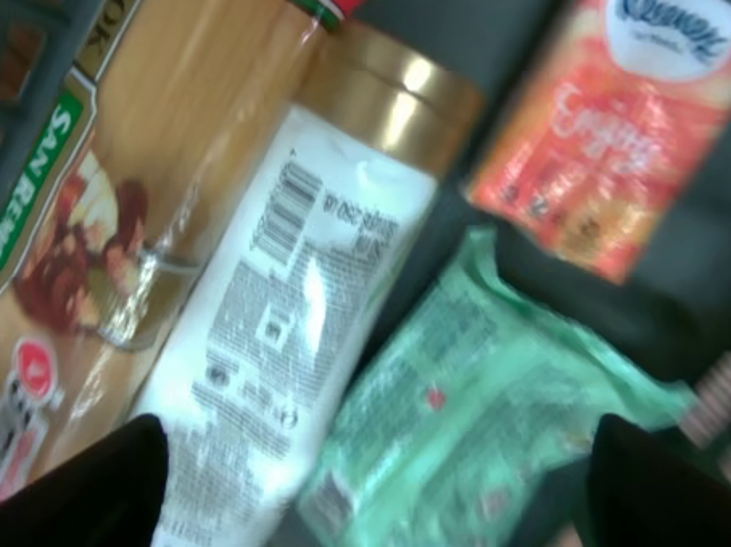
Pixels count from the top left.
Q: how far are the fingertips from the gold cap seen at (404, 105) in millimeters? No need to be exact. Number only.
79

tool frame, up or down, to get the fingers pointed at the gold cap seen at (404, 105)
up

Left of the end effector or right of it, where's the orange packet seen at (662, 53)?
right

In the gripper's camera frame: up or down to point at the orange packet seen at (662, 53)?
up

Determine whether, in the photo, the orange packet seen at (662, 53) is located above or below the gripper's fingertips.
above

